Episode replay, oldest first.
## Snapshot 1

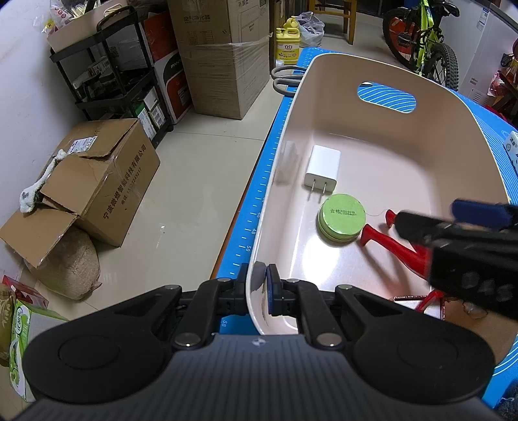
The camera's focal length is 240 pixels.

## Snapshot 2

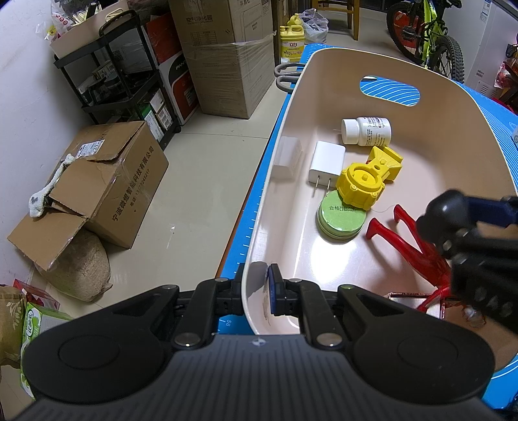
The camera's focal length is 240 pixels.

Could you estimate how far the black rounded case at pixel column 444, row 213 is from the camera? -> 5 inches.
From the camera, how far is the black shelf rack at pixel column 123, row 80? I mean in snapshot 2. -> 25 inches.
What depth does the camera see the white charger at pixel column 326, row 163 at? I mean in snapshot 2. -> 10 inches.
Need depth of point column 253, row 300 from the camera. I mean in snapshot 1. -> 4 inches.
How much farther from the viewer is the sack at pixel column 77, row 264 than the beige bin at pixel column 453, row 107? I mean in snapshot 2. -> 15 inches.
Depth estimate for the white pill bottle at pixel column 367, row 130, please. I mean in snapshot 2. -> 10 inches.
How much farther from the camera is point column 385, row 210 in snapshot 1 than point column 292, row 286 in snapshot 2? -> 6 inches.
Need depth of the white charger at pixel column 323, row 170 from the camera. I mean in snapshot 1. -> 10 inches.
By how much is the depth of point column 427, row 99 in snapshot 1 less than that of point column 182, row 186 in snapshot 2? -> 25 inches.
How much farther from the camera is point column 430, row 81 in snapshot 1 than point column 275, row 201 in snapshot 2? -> 2 inches.
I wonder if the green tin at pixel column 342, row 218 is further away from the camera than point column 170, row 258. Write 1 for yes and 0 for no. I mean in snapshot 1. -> 0
